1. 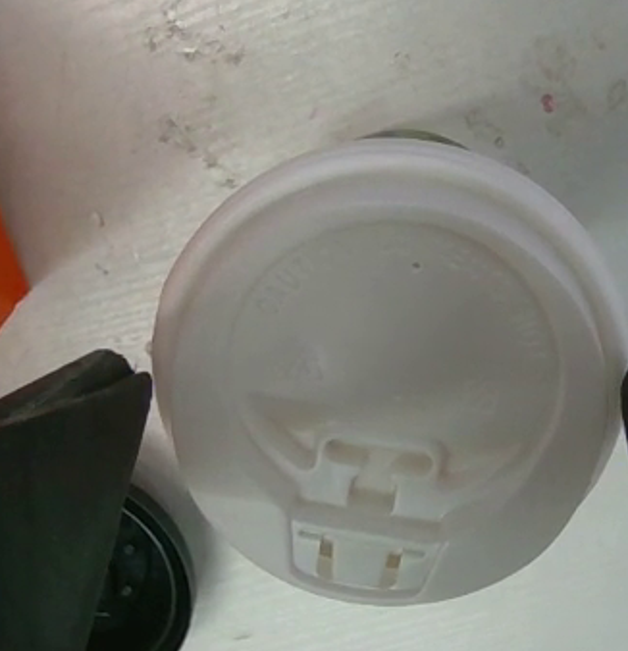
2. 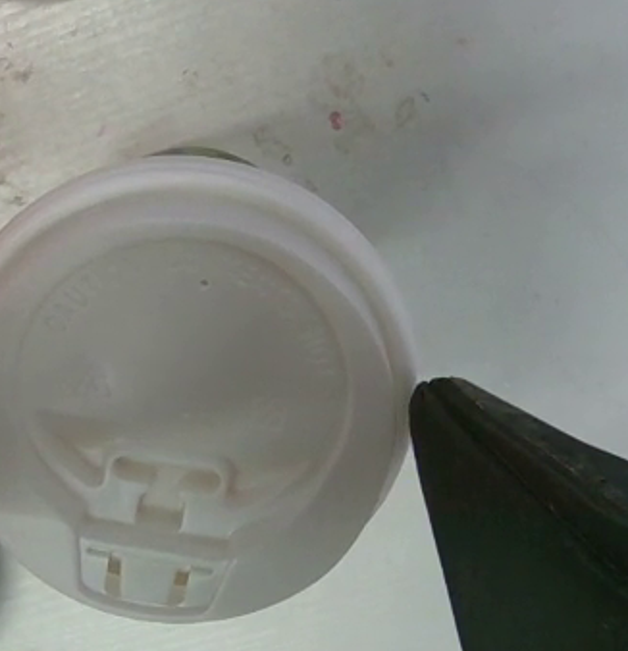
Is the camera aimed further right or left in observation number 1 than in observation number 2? Left
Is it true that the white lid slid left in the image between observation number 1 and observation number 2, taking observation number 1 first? Yes
